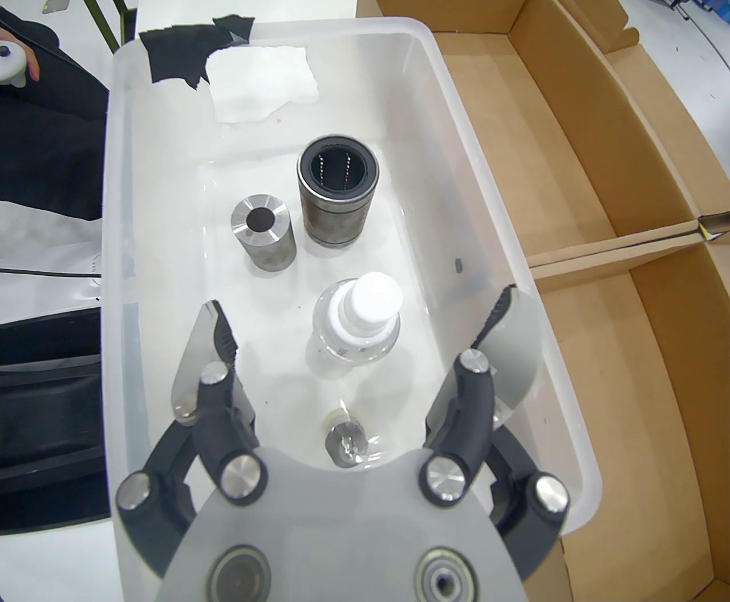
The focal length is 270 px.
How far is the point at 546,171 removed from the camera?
0.271 m

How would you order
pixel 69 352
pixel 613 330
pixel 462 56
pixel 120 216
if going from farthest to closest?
pixel 69 352
pixel 462 56
pixel 613 330
pixel 120 216

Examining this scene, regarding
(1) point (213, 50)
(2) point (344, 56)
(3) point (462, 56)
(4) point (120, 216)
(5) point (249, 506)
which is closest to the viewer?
(5) point (249, 506)

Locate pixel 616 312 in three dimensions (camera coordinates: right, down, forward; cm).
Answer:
(23.9, 2.4, 23.8)

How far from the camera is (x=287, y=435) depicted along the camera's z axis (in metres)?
0.189

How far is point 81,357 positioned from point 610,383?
2.711ft

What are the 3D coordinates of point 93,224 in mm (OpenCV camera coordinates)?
(-484, -115, 472)

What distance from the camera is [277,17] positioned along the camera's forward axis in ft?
0.967

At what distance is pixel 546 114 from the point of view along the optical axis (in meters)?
0.294

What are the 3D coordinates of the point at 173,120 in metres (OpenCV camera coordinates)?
(-0.130, -0.118, 0.184)

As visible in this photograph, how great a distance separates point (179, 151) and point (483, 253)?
236 mm

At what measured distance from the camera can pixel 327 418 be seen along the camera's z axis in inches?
7.68

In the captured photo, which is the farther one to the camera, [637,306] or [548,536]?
[637,306]

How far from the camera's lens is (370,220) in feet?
0.782

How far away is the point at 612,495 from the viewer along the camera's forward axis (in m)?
0.196

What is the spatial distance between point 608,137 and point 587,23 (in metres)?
0.220

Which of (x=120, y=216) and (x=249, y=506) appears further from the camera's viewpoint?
(x=120, y=216)

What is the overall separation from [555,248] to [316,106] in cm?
24.5

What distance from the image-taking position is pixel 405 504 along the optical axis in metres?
0.053

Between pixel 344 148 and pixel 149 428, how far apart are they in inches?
7.11

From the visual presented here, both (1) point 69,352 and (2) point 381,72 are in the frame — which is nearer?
(2) point 381,72

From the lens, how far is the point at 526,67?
1.022 feet

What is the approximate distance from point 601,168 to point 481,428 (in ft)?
1.080
